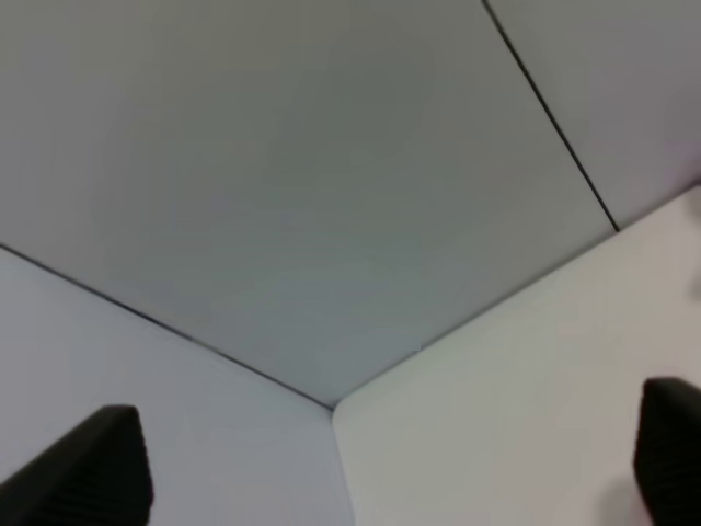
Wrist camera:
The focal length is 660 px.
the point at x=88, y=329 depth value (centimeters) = 64.7
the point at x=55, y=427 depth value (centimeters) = 55.5
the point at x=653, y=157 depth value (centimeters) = 68.7
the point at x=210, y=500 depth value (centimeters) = 62.7
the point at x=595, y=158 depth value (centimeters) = 66.8
